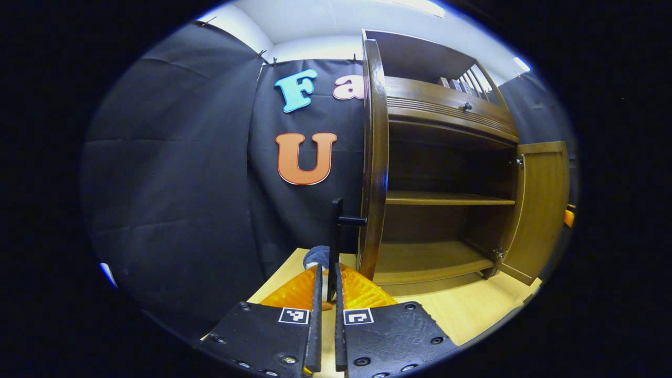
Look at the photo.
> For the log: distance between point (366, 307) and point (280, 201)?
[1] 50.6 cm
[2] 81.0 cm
2
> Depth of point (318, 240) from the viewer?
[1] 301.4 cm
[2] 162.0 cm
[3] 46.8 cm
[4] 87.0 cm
4
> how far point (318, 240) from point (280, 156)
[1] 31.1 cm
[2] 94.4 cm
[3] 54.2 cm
3
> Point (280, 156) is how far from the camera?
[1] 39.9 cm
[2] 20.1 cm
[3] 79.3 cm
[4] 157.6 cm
3
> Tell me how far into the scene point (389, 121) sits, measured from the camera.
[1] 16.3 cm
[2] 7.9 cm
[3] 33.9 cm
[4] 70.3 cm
3
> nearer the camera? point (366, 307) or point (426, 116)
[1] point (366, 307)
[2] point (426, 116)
1
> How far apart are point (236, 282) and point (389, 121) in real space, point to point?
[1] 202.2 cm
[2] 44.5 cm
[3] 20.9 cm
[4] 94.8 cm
4
